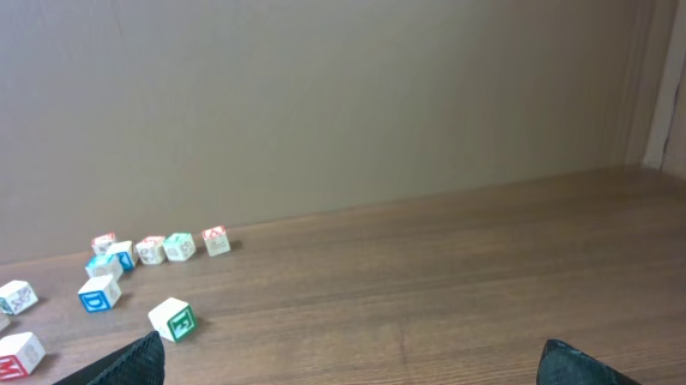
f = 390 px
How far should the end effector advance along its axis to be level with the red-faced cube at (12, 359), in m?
About 0.205 metres
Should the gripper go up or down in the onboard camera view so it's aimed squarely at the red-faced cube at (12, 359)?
Down
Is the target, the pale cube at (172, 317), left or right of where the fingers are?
Left
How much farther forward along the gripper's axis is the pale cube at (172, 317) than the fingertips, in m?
About 0.237 metres
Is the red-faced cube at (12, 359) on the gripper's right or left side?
Left
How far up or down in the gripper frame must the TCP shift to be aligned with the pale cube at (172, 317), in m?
Down by 0.183 metres
